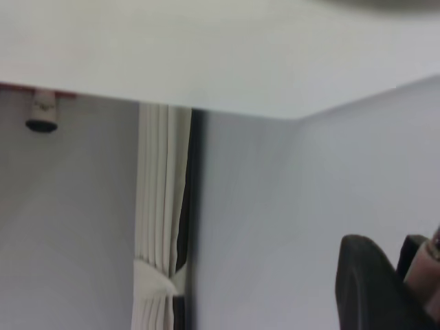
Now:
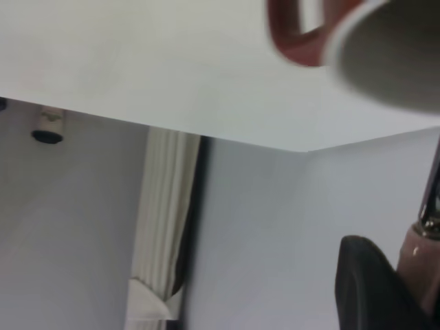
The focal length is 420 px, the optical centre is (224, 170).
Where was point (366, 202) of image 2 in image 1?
[356, 160]
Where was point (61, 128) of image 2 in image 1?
[55, 116]
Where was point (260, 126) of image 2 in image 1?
[247, 92]
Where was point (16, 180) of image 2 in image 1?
[14, 170]
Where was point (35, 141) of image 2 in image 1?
[30, 131]
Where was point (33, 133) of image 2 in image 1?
[27, 122]
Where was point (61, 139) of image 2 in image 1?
[55, 127]
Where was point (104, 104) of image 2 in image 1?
[90, 79]
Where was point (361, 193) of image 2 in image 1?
[351, 152]
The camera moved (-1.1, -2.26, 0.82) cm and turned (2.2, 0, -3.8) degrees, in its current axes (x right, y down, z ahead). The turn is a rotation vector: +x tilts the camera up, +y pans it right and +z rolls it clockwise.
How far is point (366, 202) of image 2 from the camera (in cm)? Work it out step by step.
In image 1: (356, 160)
Lens distortion: small
Corrected for the turn = (356, 160) rotated by (-2.2, 0, 3.8) degrees = (356, 185)
Parallax in y = 185 - 202 = -17 px
Pixels from centre = 185 - 170 = 15 px
Depth = (focal length × move down - pixels from centre × move ahead) / parallax = (420 × (-2.26) - 15 × 0.82) / (-17) = (-949.2 - 12.3) / (-17) = -961.5 / (-17) = 56.6 cm
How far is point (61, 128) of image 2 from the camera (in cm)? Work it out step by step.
In image 1: (55, 116)
Lens distortion: small
Corrected for the turn = (55, 116) rotated by (-2.2, 0, 3.8) degrees = (59, 121)
Parallax in y = 121 - 128 = -7 px, too small to triangulate
Estimated depth ≈ 133.3 cm
